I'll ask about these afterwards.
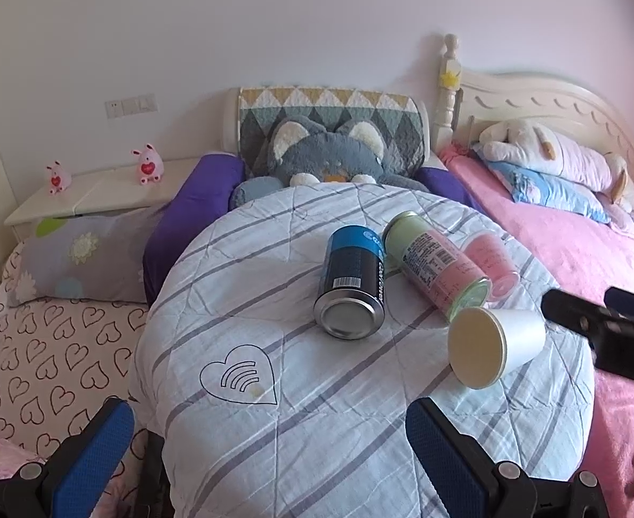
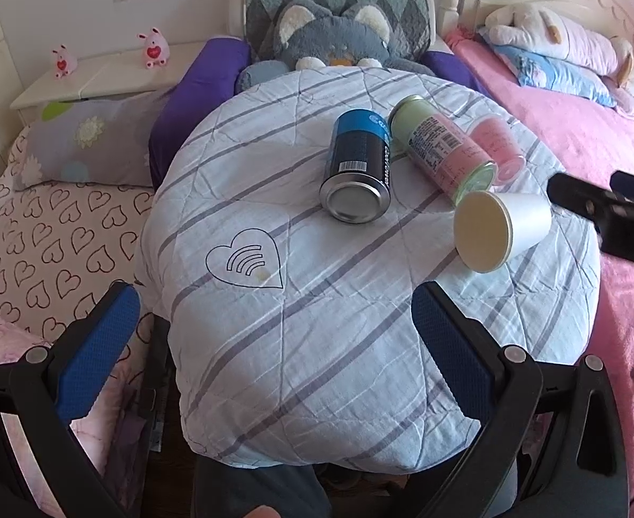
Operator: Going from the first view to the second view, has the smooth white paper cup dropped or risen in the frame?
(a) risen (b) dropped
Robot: a
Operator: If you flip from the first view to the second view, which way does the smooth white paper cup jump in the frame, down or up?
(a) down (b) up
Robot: b
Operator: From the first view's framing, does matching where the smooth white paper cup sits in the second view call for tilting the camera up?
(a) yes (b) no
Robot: b
